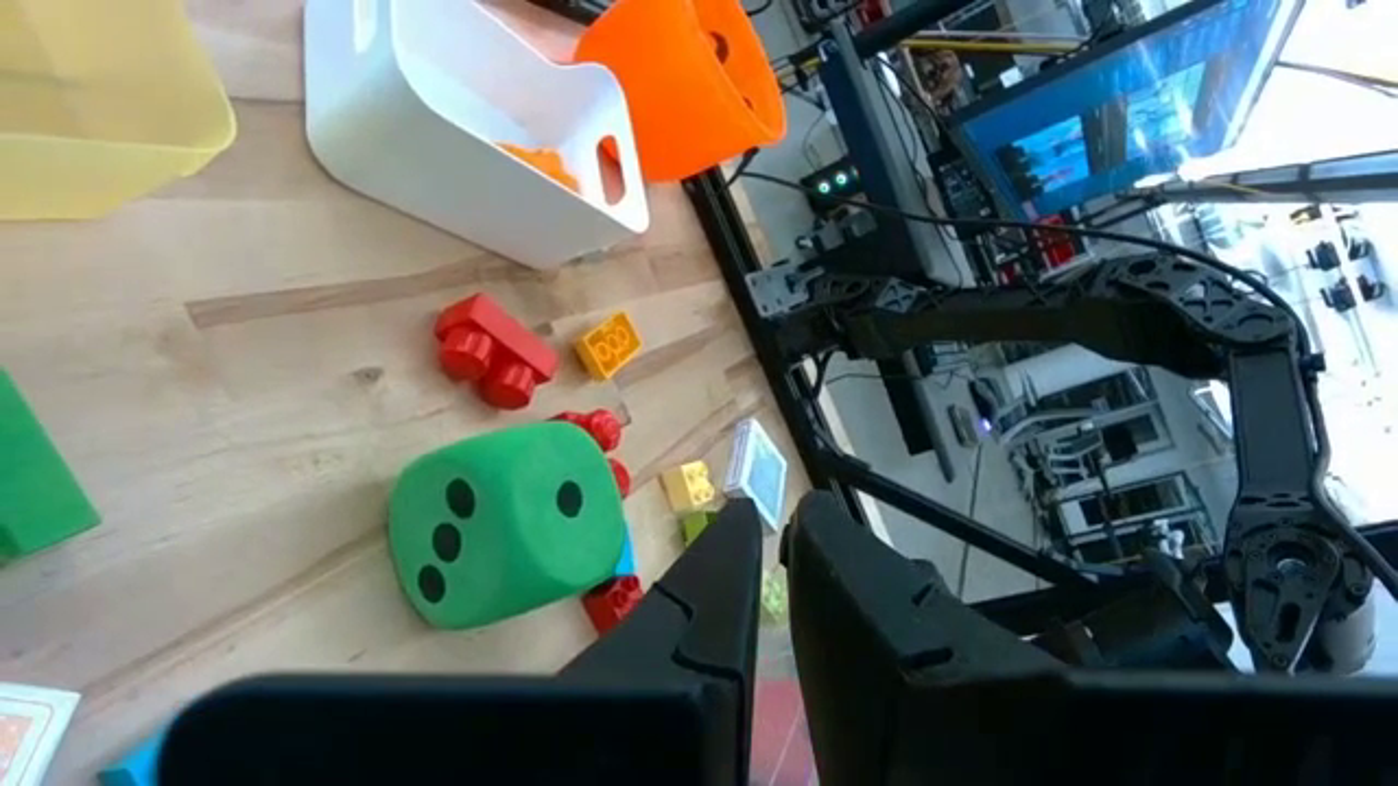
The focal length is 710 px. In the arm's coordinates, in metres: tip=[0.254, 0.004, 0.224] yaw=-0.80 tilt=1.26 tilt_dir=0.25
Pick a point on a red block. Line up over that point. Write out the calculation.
Red block: pixel (492, 356)
Where the gripper would land: (93, 709)
Error right in the picture ≈ 0.099 m
Error up in the picture ≈ 0.198 m
Picture right, in the arm's axes = (cos(yaw), sin(yaw)) = (cos(-0.80), sin(-0.80)) = (0.697, -0.717)
Picture up, in the arm's axes = (-sin(yaw), cos(yaw)) = (0.717, 0.697)
Move = error right × picture right + error up × picture up = 0.099 × (0.697, -0.717) + 0.198 × (0.717, 0.697) = (0.211, 0.067) m
New position = tip + move = (0.254, 0.004) + (0.211, 0.067) = (0.465, 0.071) m
Distance to move = √(0.211² + 0.067²) = 0.221 m
Already lined up (within 0.02 m)? 0.221 ≥ 0.02, so no
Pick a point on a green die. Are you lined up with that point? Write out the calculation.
Green die: pixel (507, 525)
Where the gripper would land: (93, 709)
Error right in the picture ≈ 0.087 m
Error up in the picture ≈ 0.078 m
Picture right, in the arm's axes = (cos(yaw), sin(yaw)) = (cos(-0.80), sin(-0.80)) = (0.697, -0.717)
Picture up, in the arm's axes = (-sin(yaw), cos(yaw)) = (0.717, 0.697)
Move = error right × picture right + error up × picture up = 0.087 × (0.697, -0.717) + 0.078 × (0.717, 0.697) = (0.117, -0.008) m
New position = tip + move = (0.254, 0.004) + (0.117, -0.008) = (0.371, -0.004) m
Distance to move = √(0.117² + (-0.008)²) = 0.117 m
Lined up (within 0.02 m)? 0.117 ≥ 0.02, so no
